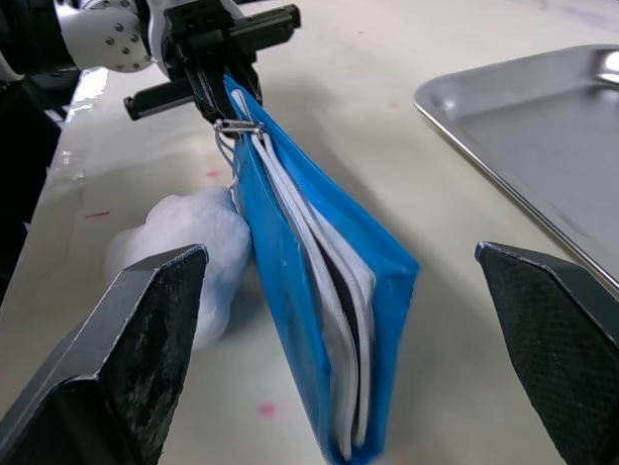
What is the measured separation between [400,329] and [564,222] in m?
0.155

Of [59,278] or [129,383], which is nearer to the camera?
[129,383]

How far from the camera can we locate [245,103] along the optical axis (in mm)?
188

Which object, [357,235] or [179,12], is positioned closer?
[357,235]

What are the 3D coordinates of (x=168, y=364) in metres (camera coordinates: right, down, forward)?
(-0.027, 0.025, 0.076)

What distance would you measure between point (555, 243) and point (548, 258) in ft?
0.476

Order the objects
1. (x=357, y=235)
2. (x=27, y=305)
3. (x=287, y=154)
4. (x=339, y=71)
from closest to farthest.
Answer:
(x=357, y=235), (x=287, y=154), (x=27, y=305), (x=339, y=71)

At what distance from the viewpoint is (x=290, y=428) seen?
0.152 m

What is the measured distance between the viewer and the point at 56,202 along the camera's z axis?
0.287 meters

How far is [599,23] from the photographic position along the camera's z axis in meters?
0.446

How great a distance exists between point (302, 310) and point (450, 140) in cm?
21.8

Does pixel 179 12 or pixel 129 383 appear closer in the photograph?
pixel 129 383

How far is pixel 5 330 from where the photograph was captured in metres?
0.204

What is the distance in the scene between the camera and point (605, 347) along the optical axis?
0.201ft

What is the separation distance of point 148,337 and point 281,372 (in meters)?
0.110

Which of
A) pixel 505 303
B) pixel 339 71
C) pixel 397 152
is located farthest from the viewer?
pixel 339 71

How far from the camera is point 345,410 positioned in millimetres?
110

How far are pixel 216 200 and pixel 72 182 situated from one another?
18.7 cm

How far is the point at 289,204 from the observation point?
13.4 centimetres

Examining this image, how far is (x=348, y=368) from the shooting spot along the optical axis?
4.23 inches

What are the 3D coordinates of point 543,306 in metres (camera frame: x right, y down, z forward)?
(0.045, 0.014, 0.076)

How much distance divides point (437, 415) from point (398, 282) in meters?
0.068

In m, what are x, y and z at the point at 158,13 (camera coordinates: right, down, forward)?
(-0.093, -0.134, 0.239)
